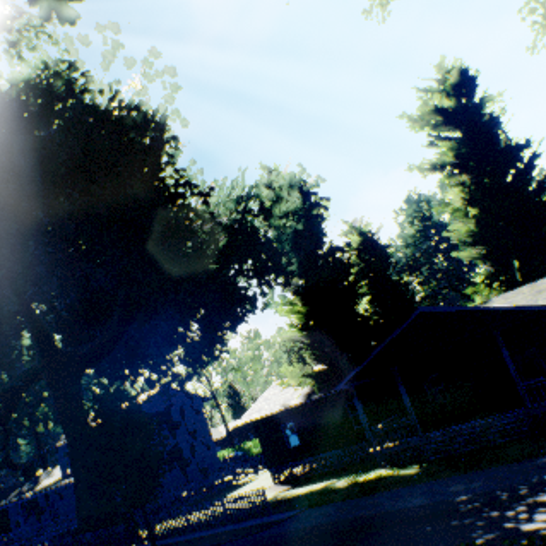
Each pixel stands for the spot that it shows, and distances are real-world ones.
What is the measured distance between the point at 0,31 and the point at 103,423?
822 inches

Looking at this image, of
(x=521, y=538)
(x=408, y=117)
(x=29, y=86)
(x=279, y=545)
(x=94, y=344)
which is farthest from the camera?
(x=408, y=117)

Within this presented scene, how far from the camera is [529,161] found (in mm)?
40871

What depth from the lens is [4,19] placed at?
1105 inches

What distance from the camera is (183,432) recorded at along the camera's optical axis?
49.8 m

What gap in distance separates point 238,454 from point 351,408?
47.8m

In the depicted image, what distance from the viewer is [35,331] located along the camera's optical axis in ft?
93.9

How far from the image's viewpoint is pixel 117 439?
24375 millimetres

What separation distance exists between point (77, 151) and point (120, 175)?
3.00m

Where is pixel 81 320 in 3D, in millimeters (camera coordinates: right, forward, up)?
(-12299, 34082, -3106)

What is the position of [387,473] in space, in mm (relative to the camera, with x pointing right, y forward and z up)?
(5224, 25256, -9287)

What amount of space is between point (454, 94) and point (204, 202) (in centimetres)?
2398

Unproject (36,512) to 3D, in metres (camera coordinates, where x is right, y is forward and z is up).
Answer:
(-22.99, 50.60, -23.31)

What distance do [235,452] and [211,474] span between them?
1370 inches

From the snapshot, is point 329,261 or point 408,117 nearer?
point 329,261

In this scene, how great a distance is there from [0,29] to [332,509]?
27.8 metres

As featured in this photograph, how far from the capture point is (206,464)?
5033 cm

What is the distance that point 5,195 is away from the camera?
83.8 ft

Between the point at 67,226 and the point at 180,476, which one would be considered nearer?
the point at 67,226

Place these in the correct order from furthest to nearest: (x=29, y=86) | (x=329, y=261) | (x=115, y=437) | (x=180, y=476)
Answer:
(x=180, y=476), (x=329, y=261), (x=29, y=86), (x=115, y=437)

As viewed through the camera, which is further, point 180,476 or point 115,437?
point 180,476

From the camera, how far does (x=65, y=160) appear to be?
1040 inches

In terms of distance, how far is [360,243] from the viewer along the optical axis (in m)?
46.0
